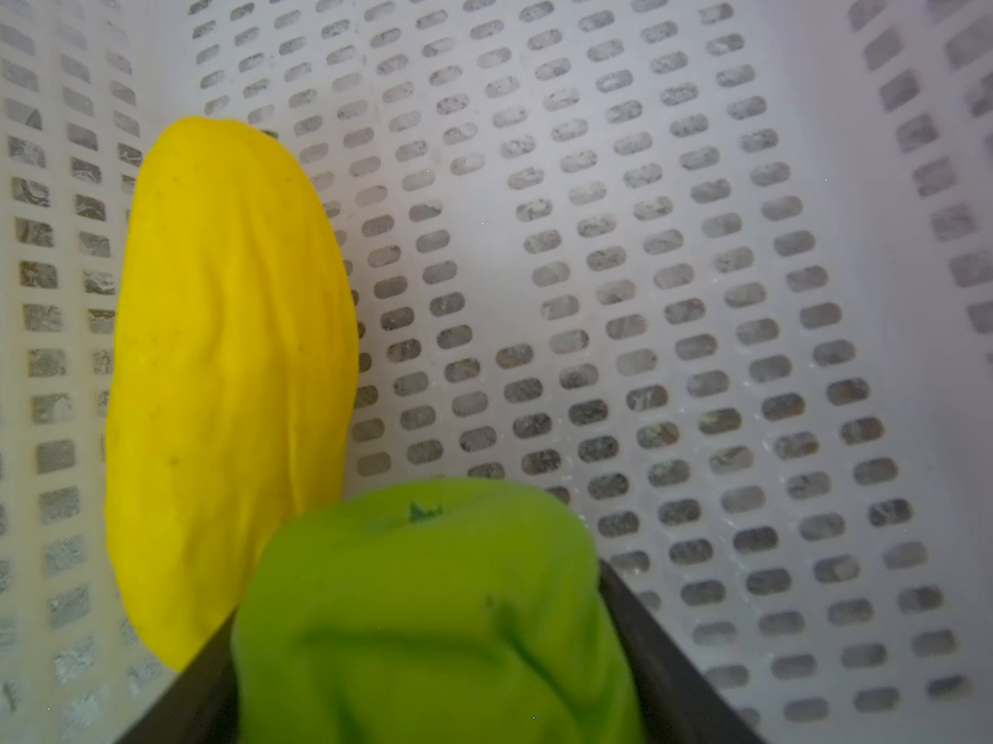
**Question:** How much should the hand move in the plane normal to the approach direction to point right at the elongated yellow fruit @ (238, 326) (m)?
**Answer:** 0.039 m to the left and 0.045 m up.

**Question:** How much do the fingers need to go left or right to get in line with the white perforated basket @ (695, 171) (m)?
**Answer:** 0.076 m to the right.

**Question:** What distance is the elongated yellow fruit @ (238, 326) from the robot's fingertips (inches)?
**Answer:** 2.5 in.

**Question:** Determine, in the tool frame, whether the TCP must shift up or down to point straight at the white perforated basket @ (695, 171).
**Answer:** Up.

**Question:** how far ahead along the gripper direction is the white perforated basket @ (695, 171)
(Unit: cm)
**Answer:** 7.2 cm.

